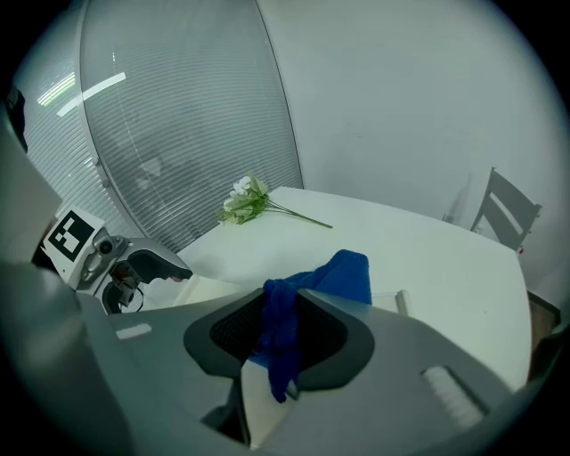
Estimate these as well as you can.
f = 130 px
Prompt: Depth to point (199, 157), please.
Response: Around 52 cm.

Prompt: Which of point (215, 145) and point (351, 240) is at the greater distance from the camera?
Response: Point (215, 145).

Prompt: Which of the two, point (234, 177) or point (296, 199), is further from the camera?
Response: Point (234, 177).

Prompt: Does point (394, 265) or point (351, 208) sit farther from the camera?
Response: Point (351, 208).

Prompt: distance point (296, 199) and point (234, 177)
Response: Around 42 cm.

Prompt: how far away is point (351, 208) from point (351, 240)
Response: Around 12 cm.

